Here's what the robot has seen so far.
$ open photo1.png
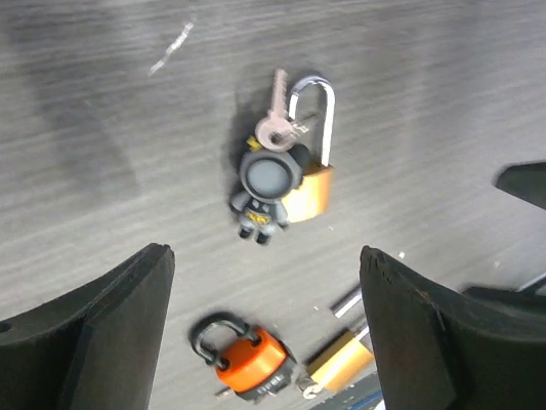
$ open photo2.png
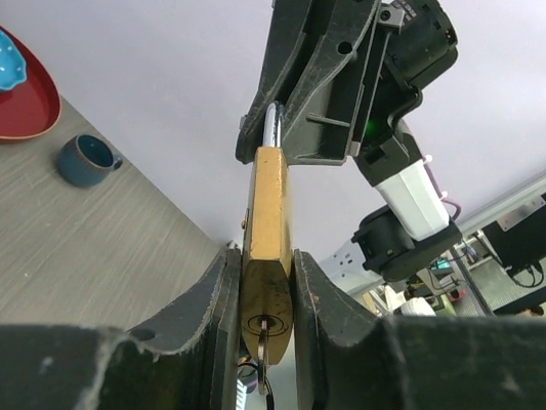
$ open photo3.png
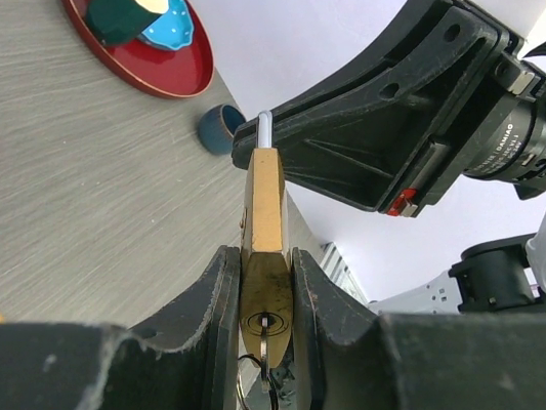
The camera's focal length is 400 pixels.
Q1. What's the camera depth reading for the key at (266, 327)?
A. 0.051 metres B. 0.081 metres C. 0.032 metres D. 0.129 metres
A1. D.

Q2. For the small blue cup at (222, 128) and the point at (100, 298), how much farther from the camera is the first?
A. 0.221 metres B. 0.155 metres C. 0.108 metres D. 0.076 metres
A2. A.

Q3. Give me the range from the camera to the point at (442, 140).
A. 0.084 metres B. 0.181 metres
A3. B.

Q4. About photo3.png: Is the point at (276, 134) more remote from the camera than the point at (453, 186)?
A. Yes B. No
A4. B.

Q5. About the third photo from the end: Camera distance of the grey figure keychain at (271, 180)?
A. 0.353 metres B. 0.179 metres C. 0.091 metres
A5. B.

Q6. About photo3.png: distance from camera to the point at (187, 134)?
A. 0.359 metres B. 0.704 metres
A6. B.

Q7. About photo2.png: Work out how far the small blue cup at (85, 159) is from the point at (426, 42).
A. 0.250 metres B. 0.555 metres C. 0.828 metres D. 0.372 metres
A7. B.

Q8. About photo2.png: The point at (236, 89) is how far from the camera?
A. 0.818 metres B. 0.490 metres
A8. A.

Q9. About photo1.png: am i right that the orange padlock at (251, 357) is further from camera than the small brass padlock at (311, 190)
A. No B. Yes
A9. B.

